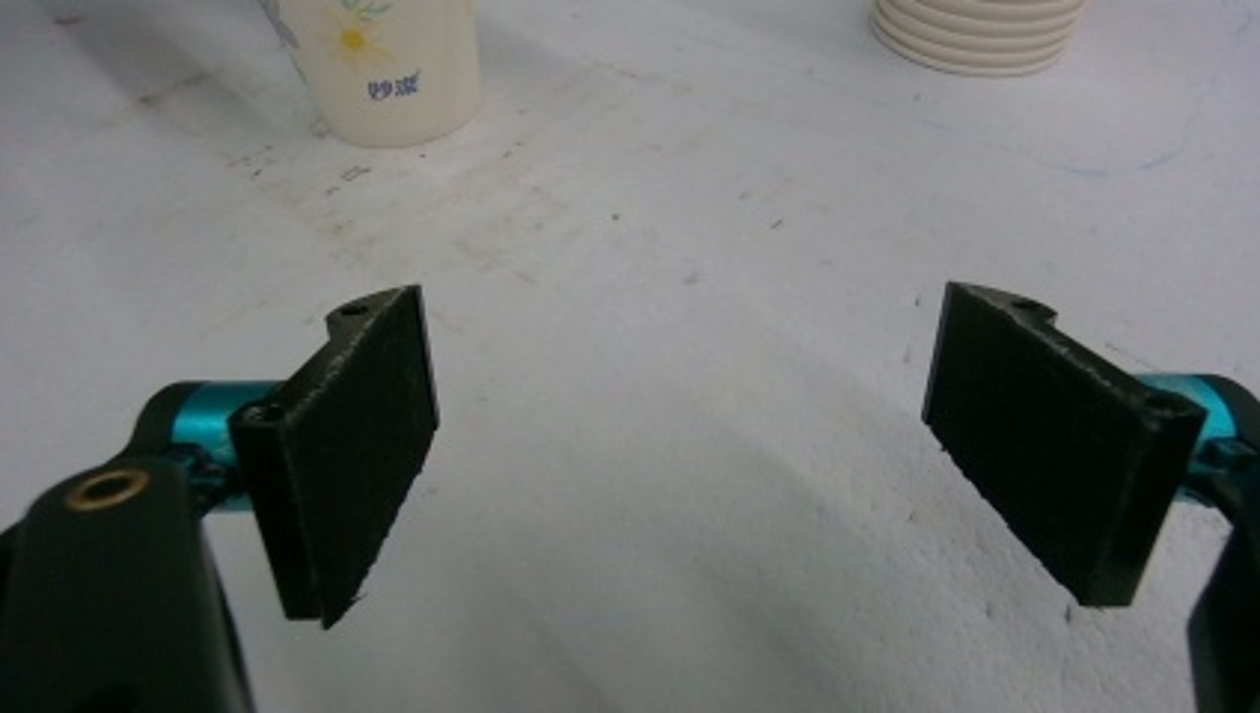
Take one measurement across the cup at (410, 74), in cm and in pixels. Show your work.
Real size ≈ 5.2 cm
Opposite edges: (301, 74), (479, 74)
Size in the image = 479 - 301 = 178 px
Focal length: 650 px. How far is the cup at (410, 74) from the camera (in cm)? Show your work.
Depth = focal length * real size / size in the image = 650 * 5.2 / 178 = 19.0 cm
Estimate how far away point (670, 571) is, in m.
0.115
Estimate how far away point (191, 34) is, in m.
0.261
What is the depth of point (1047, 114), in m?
0.207
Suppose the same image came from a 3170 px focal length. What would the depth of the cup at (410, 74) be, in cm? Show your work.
Depth = focal length * real size / size in the image = 3170 * 5.2 / 178 = 92.6 cm
